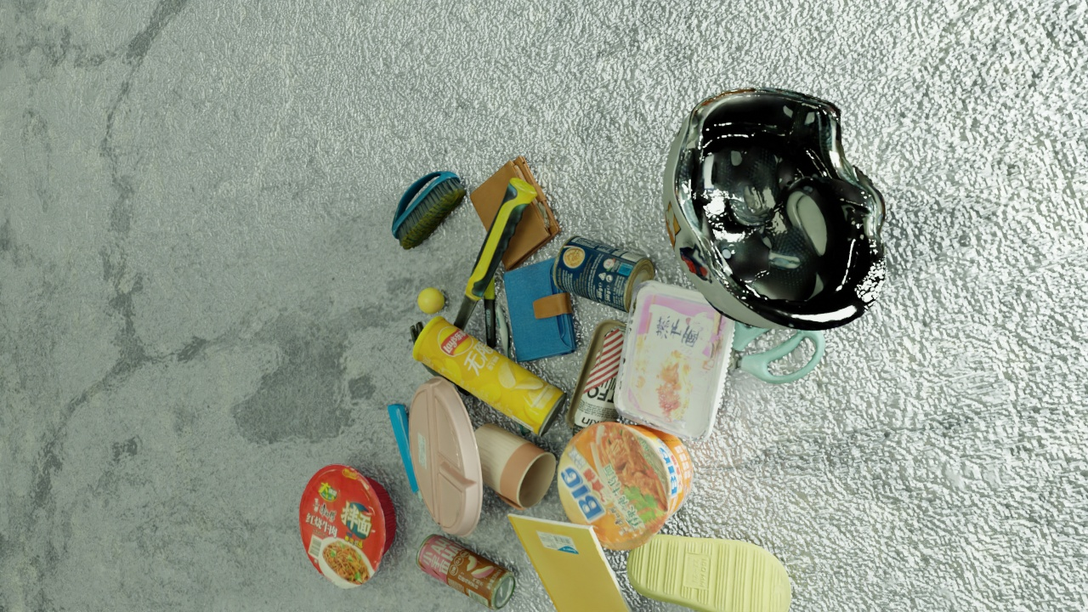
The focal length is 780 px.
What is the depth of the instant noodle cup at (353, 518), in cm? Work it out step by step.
Edges: (347, 465), (347, 588)
Real size across the line of sight ≈ 19.8 cm
Size in pixels = 588 − 465 = 123 px
Distance from the camera = focal length × real size / size in pixels = 780 × 19.8 / 123 = 125.6 cm
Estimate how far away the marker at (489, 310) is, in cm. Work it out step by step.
Edges: (490, 280), (492, 347)
Real size across the line of sight ≈ 9.9 cm
Size in pixels = √((492 − 490)² + (347 − 280)²) = 67 px
Distance from the camera = focal length × real size / size in pixels = 780 × 9.9 / 67 = 115.3 cm
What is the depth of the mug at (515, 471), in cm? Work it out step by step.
Edges: (474, 435), (554, 474)
Real size across the line of sight ≈ 12.4 cm
Size in pixels = √((554 − 474)² + (474 − 435)²) = 89 px
Distance from the camera = focal length × real size / size in pixels = 780 × 12.4 / 89 = 108.7 cm
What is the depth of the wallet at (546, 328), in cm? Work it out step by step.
Edges: (532, 263), (549, 357)
Real size across the line of sight ≈ 13.2 cm
Size in pixels = √((549 − 532)² + (357 − 263)²) = 96 px
Distance from the camera = focal length × real size / size in pixels = 780 × 13.2 / 96 = 107.2 cm
